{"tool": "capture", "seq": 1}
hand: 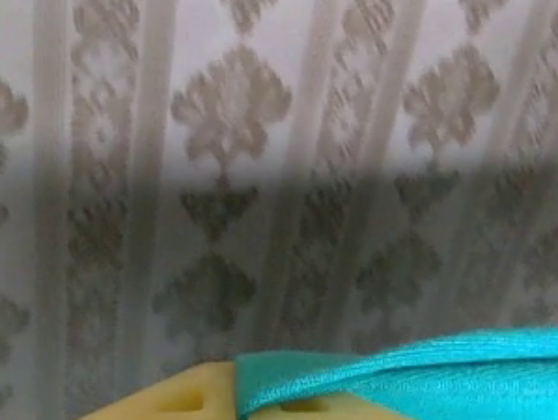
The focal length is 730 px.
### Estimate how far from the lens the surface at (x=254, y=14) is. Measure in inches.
14.4

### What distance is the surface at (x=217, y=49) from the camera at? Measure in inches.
14.5

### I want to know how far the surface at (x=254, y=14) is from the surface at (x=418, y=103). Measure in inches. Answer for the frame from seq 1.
5.0

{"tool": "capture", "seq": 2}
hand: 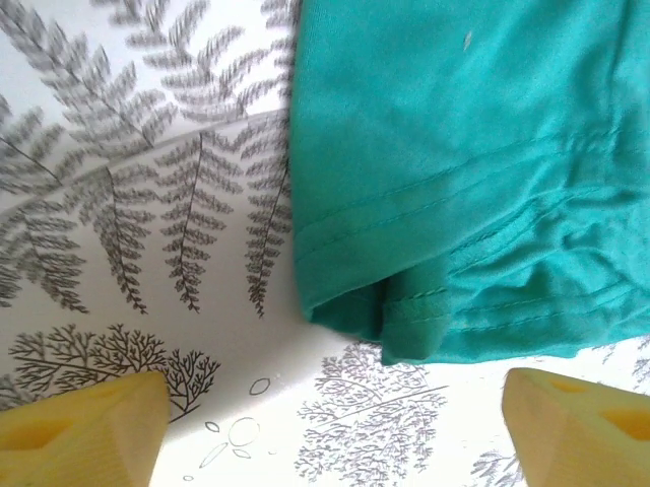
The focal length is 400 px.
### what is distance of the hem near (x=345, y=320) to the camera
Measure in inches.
4.7

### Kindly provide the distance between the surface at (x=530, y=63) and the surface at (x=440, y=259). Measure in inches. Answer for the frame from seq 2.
3.0

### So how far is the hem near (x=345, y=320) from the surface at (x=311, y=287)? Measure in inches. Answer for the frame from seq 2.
0.7

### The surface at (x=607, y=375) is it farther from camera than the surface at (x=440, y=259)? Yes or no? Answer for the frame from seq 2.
yes

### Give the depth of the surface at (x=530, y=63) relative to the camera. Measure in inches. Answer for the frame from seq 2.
5.2

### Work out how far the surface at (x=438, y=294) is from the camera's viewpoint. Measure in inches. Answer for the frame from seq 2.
4.4

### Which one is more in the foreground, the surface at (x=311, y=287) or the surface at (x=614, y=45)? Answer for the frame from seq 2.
surface at (x=311, y=287)

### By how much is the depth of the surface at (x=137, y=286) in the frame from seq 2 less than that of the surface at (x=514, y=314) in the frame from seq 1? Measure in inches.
19.7

